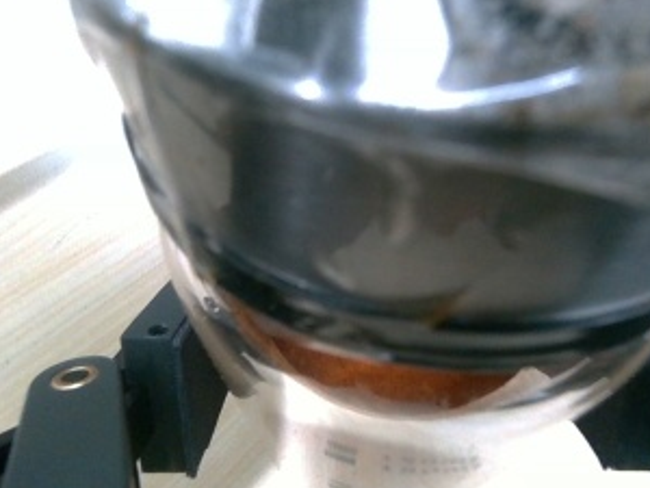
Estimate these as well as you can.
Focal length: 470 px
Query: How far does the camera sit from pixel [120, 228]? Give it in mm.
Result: Its depth is about 283 mm.
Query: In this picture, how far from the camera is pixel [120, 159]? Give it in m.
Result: Estimated at 0.316 m.
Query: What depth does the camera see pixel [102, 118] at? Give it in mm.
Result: Approximately 339 mm.
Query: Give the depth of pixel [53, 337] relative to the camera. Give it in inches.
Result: 9.5 in from the camera.
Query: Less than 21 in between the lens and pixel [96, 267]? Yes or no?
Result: yes
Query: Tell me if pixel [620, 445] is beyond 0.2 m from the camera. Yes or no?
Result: no
